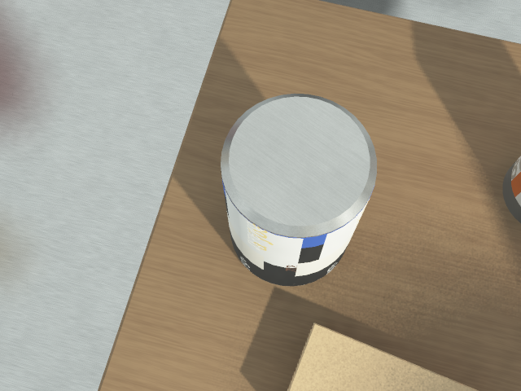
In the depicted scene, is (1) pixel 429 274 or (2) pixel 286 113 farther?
(1) pixel 429 274

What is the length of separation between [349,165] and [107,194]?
108.5cm

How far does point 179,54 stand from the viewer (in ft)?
4.71

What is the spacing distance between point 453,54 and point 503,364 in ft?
0.69

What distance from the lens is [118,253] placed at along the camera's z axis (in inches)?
50.01

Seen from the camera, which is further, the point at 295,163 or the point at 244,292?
the point at 244,292

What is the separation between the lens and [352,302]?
38.0 cm

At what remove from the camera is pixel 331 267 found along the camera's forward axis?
1.221 ft

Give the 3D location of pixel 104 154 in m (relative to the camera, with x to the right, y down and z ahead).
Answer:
(-0.334, -0.088, 1.348)

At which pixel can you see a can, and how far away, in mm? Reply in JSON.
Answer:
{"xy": [295, 186], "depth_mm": 289}

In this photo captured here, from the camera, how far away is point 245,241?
1.076 feet

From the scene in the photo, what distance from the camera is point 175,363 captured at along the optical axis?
0.37 metres

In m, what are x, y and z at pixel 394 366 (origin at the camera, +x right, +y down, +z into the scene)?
(0.071, 0.091, 0.335)

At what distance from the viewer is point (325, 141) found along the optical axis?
29.7cm

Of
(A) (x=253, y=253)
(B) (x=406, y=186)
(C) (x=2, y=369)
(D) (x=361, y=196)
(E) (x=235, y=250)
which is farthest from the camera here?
(C) (x=2, y=369)

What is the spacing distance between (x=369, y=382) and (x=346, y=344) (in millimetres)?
23

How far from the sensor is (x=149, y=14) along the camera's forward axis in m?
1.47

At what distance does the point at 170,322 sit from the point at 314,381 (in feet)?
0.32
